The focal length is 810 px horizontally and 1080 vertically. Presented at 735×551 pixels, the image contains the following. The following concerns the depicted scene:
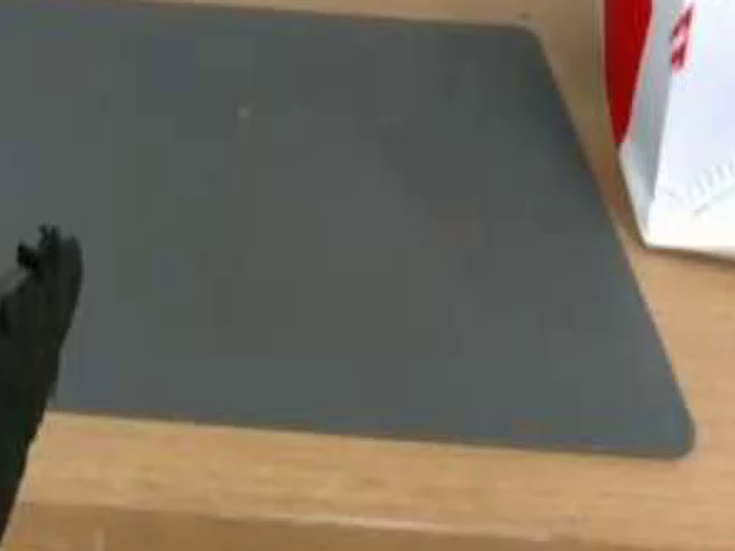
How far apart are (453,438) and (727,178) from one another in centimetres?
16.5

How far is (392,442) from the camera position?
0.949ft

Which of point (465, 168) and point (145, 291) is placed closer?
point (145, 291)

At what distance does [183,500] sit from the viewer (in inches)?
10.50

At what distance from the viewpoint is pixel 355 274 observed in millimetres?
363

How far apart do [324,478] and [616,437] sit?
0.108m

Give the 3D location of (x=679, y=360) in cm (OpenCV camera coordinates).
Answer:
(12.7, 2.6, 32.8)

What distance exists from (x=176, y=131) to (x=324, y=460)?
0.227 metres

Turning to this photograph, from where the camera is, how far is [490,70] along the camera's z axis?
0.540m

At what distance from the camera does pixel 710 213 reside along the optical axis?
0.366 m

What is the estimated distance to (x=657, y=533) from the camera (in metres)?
0.262

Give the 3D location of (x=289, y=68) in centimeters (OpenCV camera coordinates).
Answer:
(-5.2, -10.3, 53.0)

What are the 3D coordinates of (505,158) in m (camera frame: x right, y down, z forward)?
(0.077, -0.049, 0.449)

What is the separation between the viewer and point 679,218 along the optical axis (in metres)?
0.371

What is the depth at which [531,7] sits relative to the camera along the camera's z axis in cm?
64.6

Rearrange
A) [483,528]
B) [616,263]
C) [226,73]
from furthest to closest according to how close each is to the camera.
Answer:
[226,73] → [616,263] → [483,528]

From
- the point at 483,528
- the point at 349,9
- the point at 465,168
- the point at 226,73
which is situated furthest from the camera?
the point at 349,9

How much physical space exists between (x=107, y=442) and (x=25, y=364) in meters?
0.188

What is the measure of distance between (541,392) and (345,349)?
78mm

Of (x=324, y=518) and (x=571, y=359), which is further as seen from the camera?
(x=571, y=359)

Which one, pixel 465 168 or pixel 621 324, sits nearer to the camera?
pixel 621 324

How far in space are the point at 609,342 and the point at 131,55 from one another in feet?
1.157

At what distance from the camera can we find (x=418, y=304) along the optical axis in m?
0.348
